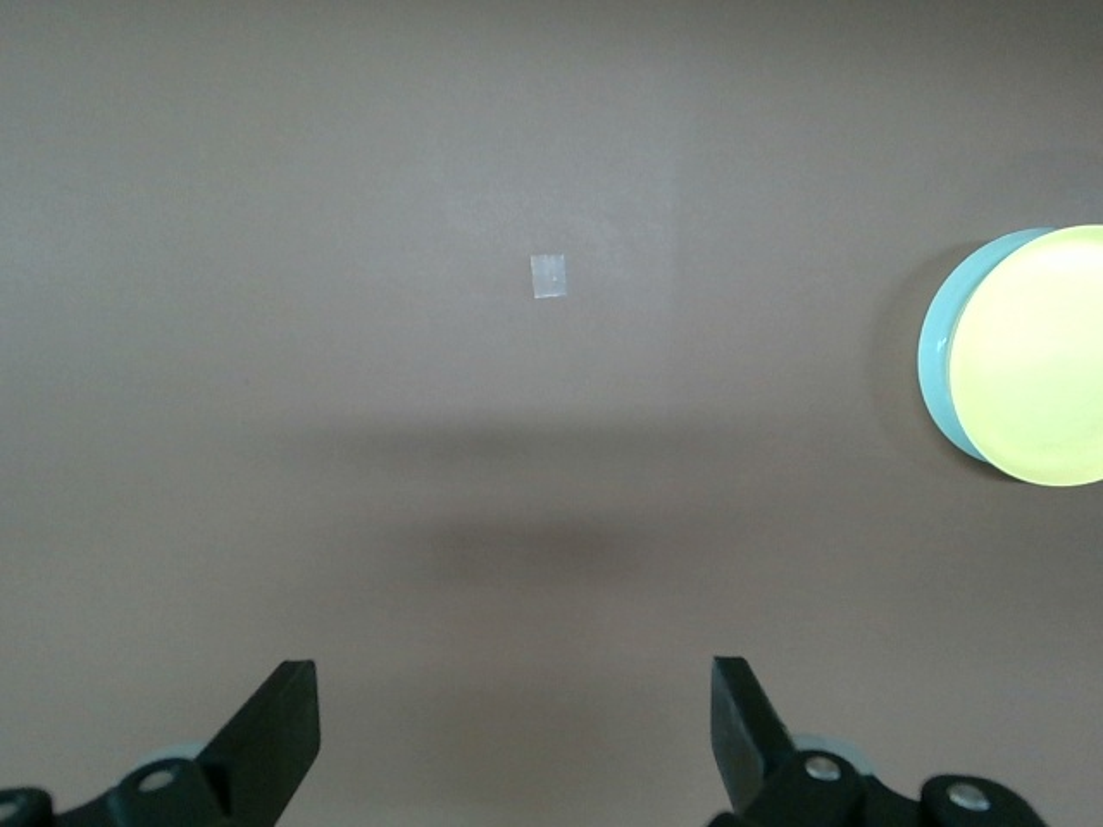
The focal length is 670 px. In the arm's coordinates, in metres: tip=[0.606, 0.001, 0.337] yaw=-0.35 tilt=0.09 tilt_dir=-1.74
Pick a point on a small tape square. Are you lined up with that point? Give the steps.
Small tape square: pixel (548, 267)
Where the gripper would land: (535, 423)
Error right in the image ≈ 0.013 m
Error up in the image ≈ 0.114 m
Image right, in the arm's axes = (cos(yaw), sin(yaw)) = (cos(-0.35), sin(-0.35)) = (0.939, -0.343)
Image up, in the arm's axes = (-sin(yaw), cos(yaw)) = (0.343, 0.939)
Move = error right * image right + error up * image up = 0.013 * (0.939, -0.343) + 0.114 * (0.343, 0.939) = (0.051, 0.103) m
New position = tip + move = (0.606, 0.001) + (0.051, 0.103) = (0.657, 0.104) m
Length of the move = sqrt(0.051^2 + 0.103^2) = 0.115 m
Lined up (within 0.02 m)? 0.115 >= 0.02, so no
